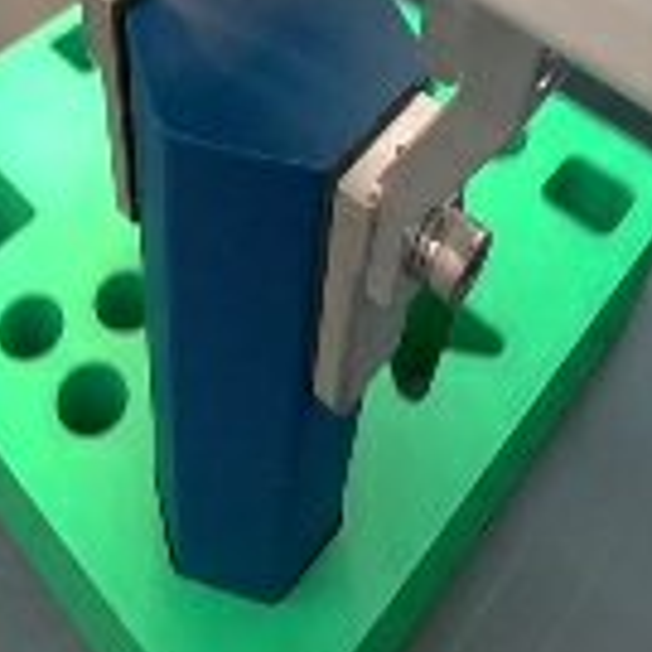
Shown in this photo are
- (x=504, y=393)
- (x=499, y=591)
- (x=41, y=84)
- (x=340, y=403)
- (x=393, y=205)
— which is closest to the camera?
(x=393, y=205)

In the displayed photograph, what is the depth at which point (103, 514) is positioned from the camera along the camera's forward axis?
19.6 centimetres

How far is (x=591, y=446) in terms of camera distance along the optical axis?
29.1 centimetres

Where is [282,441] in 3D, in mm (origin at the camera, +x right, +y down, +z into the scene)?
(-9, 17, 146)

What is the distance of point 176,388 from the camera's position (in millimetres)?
143

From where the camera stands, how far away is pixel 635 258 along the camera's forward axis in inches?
10.69

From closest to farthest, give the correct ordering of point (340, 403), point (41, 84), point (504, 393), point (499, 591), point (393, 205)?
point (393, 205)
point (340, 403)
point (504, 393)
point (499, 591)
point (41, 84)

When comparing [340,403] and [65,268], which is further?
[65,268]

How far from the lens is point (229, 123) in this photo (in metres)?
0.116

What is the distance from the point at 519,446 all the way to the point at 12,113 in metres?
0.206

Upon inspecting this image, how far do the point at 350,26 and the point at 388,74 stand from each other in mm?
12

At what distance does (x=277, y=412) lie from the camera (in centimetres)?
14.2

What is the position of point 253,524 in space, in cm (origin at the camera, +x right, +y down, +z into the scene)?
(-1.6, 3.3, 16.3)

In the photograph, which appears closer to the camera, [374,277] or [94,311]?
[374,277]

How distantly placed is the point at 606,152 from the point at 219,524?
0.201 metres

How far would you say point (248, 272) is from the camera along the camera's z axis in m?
0.125

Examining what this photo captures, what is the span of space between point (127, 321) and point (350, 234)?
0.157 meters

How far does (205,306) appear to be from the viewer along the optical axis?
0.130 m

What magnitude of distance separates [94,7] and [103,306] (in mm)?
123

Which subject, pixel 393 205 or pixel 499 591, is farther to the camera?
pixel 499 591

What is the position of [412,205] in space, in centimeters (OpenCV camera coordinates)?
(1.2, -1.3, 11.2)

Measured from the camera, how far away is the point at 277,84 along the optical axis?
12.3 cm
